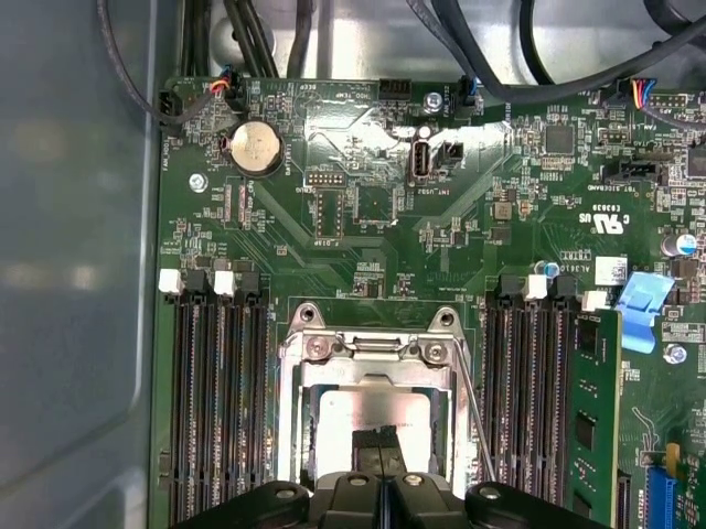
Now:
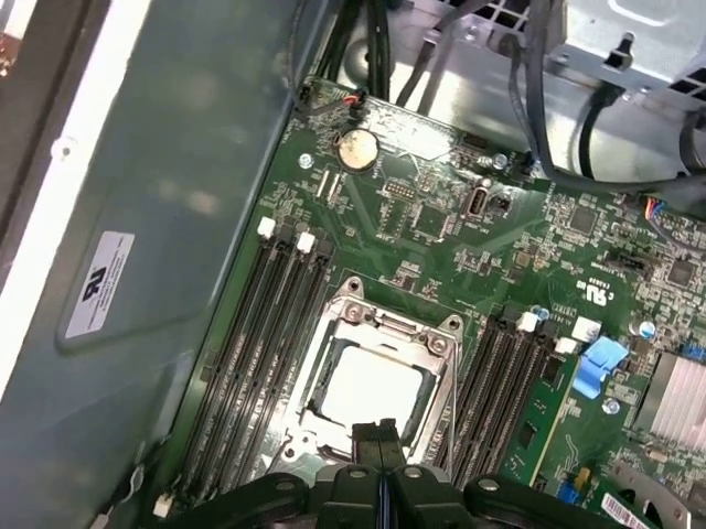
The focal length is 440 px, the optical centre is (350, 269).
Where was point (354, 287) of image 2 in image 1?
[309, 315]
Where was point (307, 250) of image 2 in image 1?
[229, 292]
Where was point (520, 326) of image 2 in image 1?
[528, 295]
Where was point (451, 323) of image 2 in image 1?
[443, 319]
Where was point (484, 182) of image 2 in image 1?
[422, 132]
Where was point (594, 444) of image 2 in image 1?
[670, 407]
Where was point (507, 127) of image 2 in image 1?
[433, 61]
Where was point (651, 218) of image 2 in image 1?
[643, 106]
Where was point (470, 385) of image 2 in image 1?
[492, 387]
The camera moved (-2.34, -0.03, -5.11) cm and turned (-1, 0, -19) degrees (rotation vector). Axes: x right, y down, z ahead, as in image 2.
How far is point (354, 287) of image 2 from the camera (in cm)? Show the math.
Match in image 1: (309, 315)
Lens distortion: small
Without the rotation = (309, 315) rotated by (1, 0, 19) degrees = (298, 292)
Shift in x = 298 - 354 = -56 px
Pixels from centre = 298 - 350 = -52 px
Depth = (focal length * move right - pixels from centre * move ahead) / shift = (440 * (-2.34) - (-52) * (-5.11)) / (-56) = (-1029.6 - 265.72) / (-56) = -1295.32 / (-56) = 23.1 cm
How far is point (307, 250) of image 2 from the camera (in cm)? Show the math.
Match in image 1: (229, 292)
Lens distortion: small
Without the rotation = (229, 292) rotated by (1, 0, 19) degrees = (229, 244)
Shift in x = 229 - 307 = -78 px
Pixels from centre = 229 - 350 = -121 px
Depth = (focal length * move right - pixels from centre * move ahead) / shift = (440 * (-2.34) - (-121) * (-5.11)) / (-78) = (-1029.6 - 618.31) / (-78) = -1647.91 / (-78) = 21.1 cm
